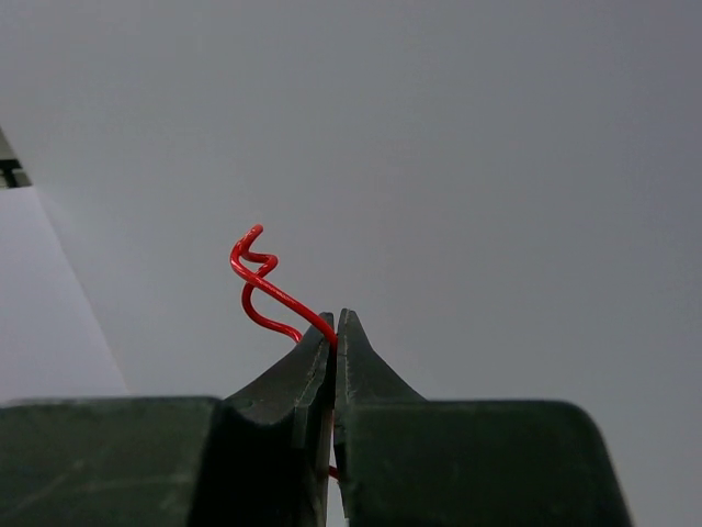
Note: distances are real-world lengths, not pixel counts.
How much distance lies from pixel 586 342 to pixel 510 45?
0.207 m

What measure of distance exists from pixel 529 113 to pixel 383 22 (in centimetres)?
12.8

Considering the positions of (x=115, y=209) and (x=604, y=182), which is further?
(x=115, y=209)

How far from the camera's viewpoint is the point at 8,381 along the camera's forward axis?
2.028ft

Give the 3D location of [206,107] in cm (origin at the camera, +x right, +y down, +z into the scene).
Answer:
(-14.8, -16.1, 43.5)

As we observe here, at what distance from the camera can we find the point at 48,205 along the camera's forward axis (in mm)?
671

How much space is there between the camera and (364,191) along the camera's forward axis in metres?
0.371

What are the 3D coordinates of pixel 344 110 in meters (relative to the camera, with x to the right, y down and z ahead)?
(-0.007, -0.130, 0.360)

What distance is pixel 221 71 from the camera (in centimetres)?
41.1

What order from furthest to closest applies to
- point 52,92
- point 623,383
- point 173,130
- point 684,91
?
point 52,92, point 173,130, point 623,383, point 684,91

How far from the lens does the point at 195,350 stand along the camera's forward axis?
1.915 feet

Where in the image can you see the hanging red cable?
(283,298)

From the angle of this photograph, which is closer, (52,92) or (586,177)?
(586,177)

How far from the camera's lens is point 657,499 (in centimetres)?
30.2

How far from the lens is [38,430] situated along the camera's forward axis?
3.3cm

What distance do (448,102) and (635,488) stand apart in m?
0.309

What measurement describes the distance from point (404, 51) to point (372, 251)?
162 millimetres

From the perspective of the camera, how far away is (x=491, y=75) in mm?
293
